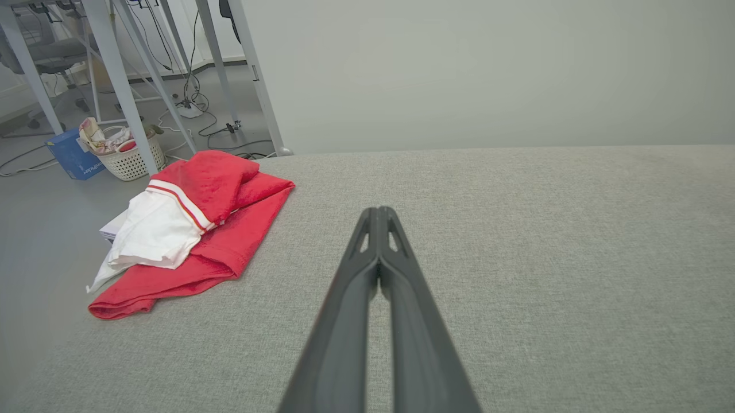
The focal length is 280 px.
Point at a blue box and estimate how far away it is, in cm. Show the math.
Pixel: (72, 155)
Opposite edges: (61, 134), (89, 177)
Size in the image = √((89 - 61)² + (177 - 134)²) = 51 px
Actual size ≈ 20.6 cm
Depth = focal length · actual size / size in the image = 280 · 20.6 / 51 = 113.1 cm
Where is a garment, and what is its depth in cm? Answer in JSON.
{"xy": [229, 246], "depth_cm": 29.0}
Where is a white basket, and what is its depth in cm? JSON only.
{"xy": [129, 160], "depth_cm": 112.8}
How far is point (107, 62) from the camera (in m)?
0.777
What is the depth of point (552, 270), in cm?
24.4
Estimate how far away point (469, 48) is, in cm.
53.7
